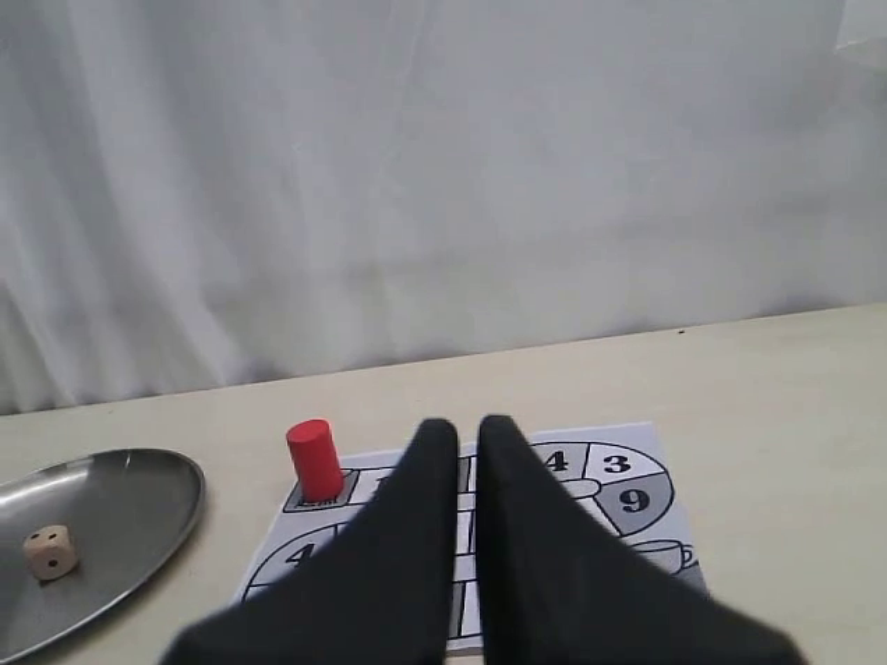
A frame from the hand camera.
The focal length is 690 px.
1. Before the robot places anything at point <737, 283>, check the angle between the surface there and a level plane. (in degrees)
89
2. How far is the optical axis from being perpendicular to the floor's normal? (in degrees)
22
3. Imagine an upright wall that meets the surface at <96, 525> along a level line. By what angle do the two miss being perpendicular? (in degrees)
2
